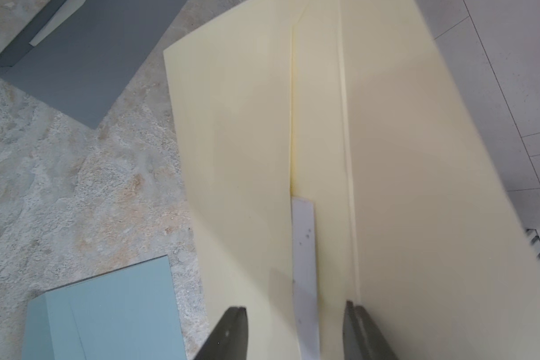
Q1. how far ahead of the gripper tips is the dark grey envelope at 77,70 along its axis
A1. 26.2 centimeters

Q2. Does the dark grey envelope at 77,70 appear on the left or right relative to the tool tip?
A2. Left

